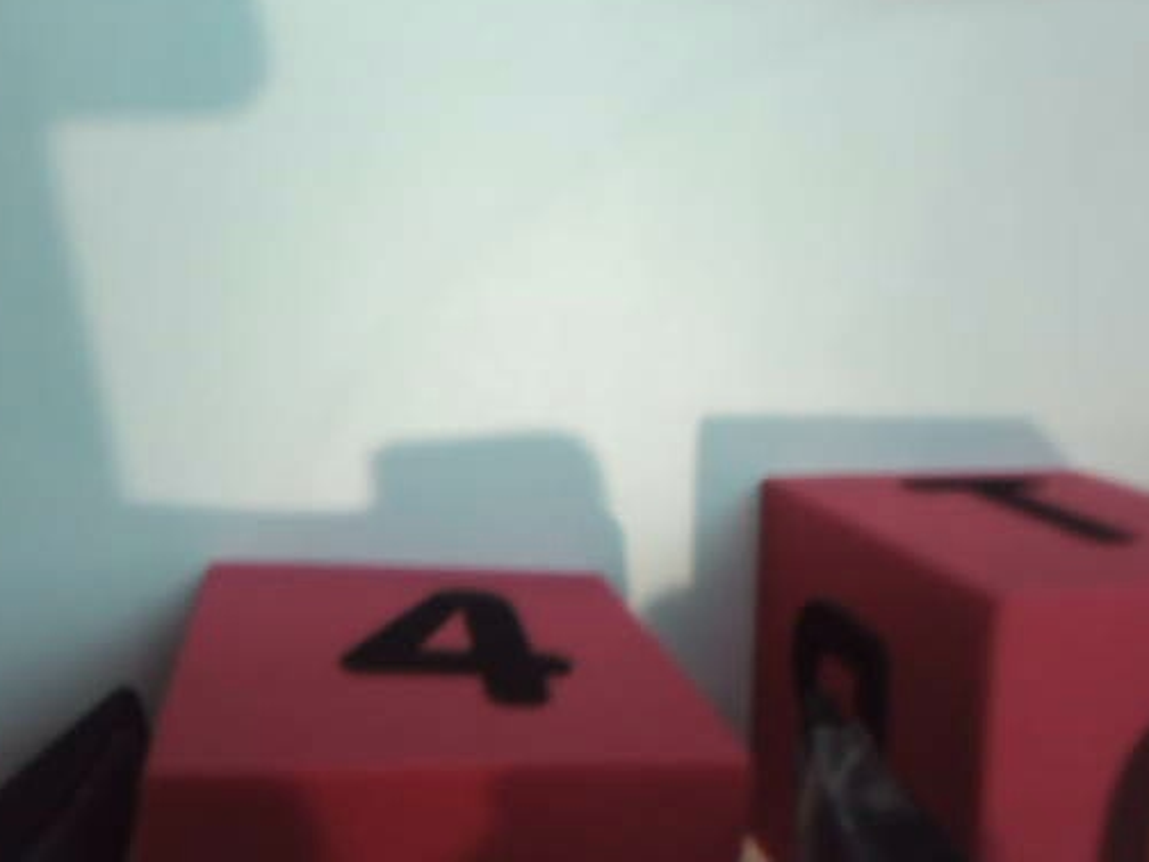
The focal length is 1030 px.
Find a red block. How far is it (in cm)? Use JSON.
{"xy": [359, 714], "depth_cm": 8.8}
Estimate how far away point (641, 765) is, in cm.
8.5
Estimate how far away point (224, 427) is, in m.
0.123
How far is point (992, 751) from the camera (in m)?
0.095
